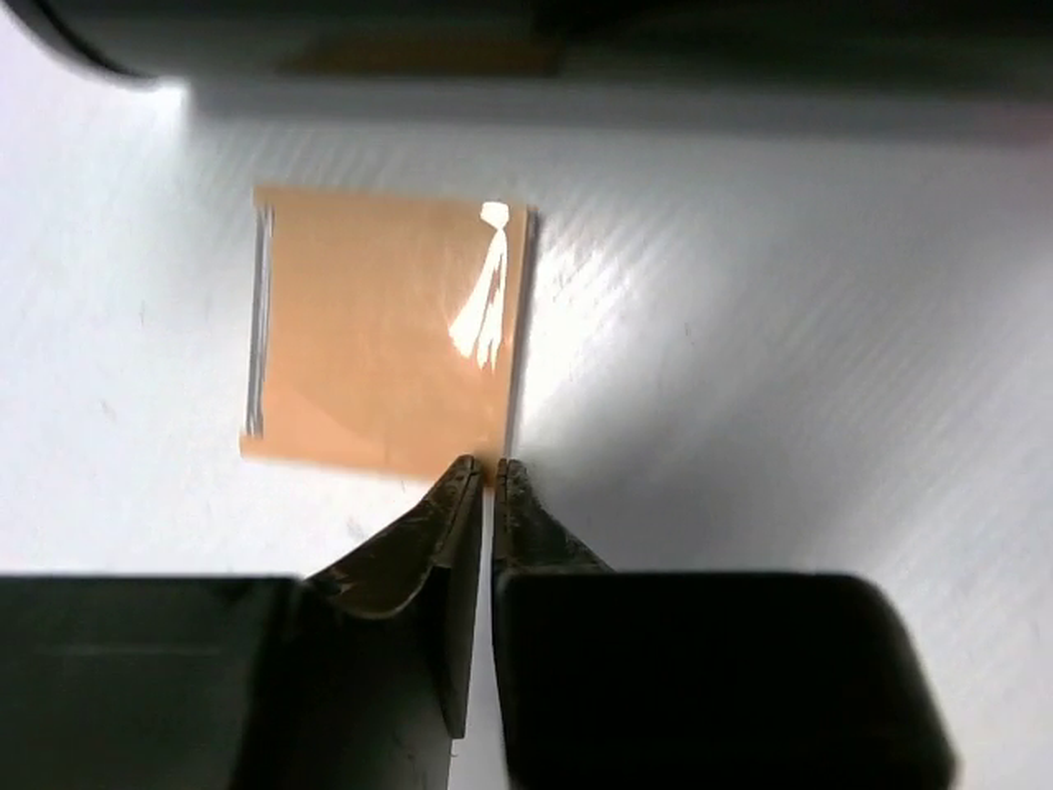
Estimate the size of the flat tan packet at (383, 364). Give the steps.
Actual span: about 6.9 cm
Endpoints: (374, 472), (397, 197)
Span in pixels = sqrt((397 - 374)^2 + (472 - 197)^2) = 276 px
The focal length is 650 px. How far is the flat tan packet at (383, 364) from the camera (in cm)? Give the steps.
Depth = focal length * actual span / span in pixels = 650 * 6.9 / 276 = 16.2 cm
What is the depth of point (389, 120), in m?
0.156
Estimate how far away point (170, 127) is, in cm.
16.7
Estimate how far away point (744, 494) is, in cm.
15.1
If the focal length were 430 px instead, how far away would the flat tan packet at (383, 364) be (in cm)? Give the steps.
Depth = focal length * actual span / span in pixels = 430 * 6.9 / 276 = 10.8 cm
